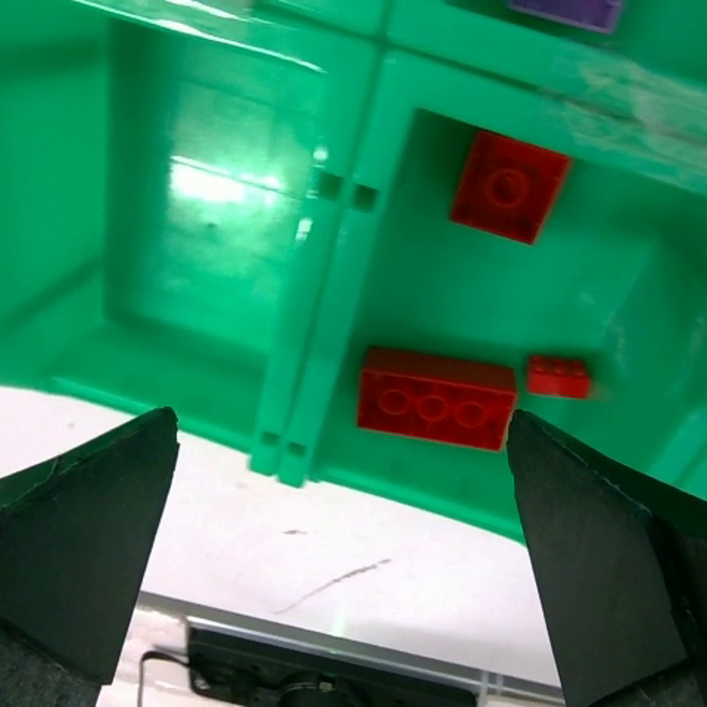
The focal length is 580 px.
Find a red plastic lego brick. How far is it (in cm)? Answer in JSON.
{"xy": [439, 398], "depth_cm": 24.1}
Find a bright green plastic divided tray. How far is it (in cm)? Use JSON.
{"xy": [193, 198], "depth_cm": 23.9}
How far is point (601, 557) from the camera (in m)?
0.090
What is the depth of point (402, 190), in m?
0.218
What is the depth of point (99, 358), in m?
0.259
